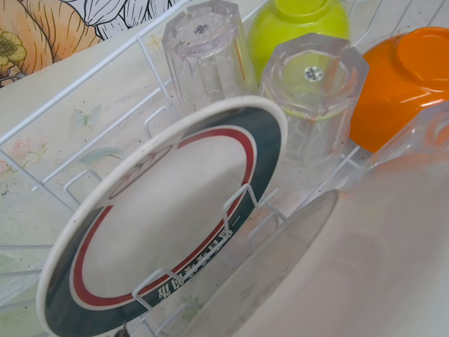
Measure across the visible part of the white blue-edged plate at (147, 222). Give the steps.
True size ≈ 15.0 cm
Edge pixels: (44, 327), (275, 104)
Apparent size = √((275 - 44)² + (327 - 104)²) = 321 px
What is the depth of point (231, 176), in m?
0.161
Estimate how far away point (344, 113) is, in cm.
17.2
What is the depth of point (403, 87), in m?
0.206
